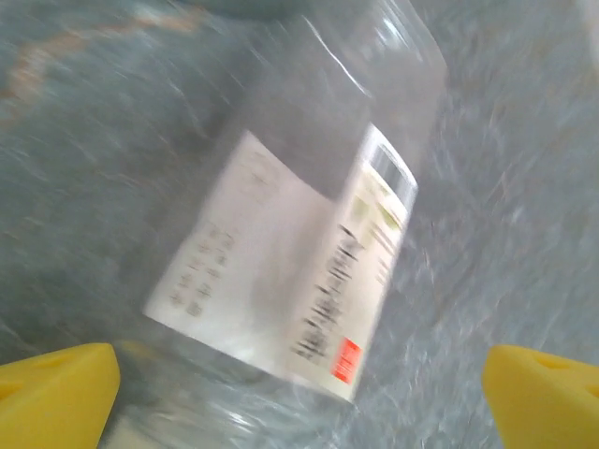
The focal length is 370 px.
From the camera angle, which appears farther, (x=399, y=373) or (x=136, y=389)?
(x=399, y=373)

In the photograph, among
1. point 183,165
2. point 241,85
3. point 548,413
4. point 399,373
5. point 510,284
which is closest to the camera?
point 548,413

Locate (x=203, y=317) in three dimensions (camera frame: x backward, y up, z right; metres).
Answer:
(-0.131, -0.033, -0.032)

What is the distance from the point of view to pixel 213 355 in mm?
130

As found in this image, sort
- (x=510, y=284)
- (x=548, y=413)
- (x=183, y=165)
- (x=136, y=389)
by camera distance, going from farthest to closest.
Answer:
(x=510, y=284), (x=183, y=165), (x=136, y=389), (x=548, y=413)

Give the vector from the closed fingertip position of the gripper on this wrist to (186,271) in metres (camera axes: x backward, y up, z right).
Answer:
(-0.037, 0.018, -0.039)

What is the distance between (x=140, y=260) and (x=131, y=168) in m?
0.032

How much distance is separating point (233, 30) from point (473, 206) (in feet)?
0.615

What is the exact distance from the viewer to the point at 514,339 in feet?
0.824

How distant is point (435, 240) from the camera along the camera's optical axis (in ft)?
0.714

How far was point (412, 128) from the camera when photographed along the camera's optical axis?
224 mm

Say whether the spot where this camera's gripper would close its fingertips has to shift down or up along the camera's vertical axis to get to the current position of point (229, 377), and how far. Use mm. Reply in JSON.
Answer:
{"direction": "down", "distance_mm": 20}

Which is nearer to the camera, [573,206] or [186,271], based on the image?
[186,271]

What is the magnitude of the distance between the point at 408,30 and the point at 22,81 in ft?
0.727

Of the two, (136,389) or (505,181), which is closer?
(136,389)

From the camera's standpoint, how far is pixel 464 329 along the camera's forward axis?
219 mm

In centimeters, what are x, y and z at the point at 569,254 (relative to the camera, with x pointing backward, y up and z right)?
(-33.2, -2.7, 25.0)

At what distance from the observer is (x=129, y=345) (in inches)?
4.55

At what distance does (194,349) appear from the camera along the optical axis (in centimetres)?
12.7

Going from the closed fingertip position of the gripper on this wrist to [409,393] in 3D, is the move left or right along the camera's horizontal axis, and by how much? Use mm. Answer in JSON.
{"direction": "right", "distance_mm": 56}

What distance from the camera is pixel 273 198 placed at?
157mm

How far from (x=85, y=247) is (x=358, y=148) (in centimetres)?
13.5

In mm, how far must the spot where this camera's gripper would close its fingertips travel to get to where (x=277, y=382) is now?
57

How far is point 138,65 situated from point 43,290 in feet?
0.273

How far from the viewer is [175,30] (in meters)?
0.144

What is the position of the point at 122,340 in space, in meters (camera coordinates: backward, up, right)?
(-0.115, -0.036, -0.054)

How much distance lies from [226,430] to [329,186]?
0.110 m
